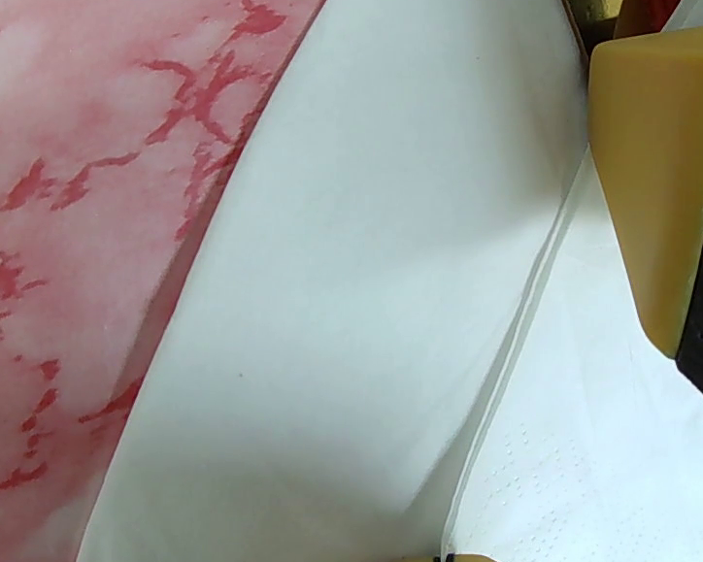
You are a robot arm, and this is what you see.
Distance of the spot at [364, 335] relative to the spot at [104, 362] in millimetres? Answer in JSON.
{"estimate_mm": 31}
Distance of the spot at [583, 396] relative to the spot at [240, 459] in millimetres? Answer in JSON.
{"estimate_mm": 59}
Distance of the spot at [575, 91] relative to the spot at [408, 330] in millimetres? Answer in JSON.
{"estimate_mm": 43}
What distance is the spot at [181, 106] from the camera at in millimetres? Answer in JSON.
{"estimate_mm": 62}
What margin of depth does the spot at [575, 91] have over the spot at [104, 362] in millimetres? Answer in JSON.
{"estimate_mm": 26}
Looking at this photo, what's the depth of the spot at [408, 330] in millimetres? Answer in JSON.
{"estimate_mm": 81}
